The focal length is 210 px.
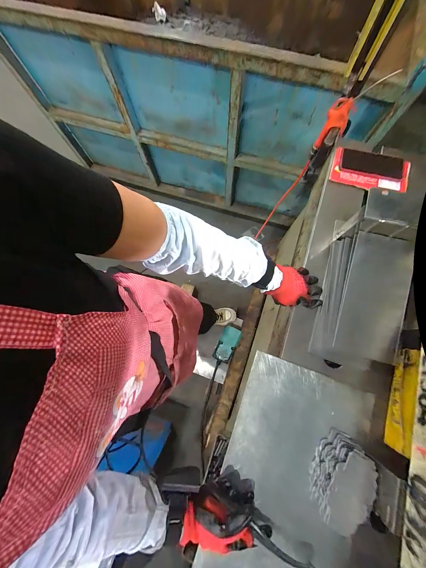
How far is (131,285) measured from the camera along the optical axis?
1.288ft

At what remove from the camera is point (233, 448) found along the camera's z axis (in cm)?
41.8

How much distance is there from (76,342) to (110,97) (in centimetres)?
137.9

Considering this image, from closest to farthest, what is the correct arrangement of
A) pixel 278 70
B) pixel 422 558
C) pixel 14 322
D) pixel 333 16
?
pixel 14 322
pixel 422 558
pixel 278 70
pixel 333 16

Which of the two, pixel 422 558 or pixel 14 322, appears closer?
pixel 14 322

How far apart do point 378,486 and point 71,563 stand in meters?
0.473

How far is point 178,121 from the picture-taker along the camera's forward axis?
43.07 inches

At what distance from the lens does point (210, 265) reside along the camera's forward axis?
0.324m

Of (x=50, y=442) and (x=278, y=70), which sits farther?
(x=278, y=70)

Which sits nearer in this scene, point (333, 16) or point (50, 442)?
point (50, 442)

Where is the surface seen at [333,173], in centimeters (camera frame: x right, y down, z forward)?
(34.2, -31.3, 58.6)

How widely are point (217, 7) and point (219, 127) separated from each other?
1.463 m

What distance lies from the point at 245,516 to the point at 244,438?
0.355ft

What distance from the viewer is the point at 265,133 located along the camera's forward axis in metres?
1.006

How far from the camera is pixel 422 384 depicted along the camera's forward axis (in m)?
0.358

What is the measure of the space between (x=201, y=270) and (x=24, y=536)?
29.3 cm

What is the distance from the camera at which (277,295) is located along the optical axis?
1.357 feet

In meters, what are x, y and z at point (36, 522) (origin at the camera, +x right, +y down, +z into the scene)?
(-0.126, 0.169, 0.147)

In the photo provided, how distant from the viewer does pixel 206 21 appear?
4.459 ft

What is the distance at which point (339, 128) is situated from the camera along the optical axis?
24.62 inches

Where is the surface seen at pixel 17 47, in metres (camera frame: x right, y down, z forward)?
(-0.923, -1.115, 0.976)

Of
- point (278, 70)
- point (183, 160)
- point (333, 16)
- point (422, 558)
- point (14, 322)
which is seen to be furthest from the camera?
point (333, 16)

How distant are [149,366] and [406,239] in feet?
1.872
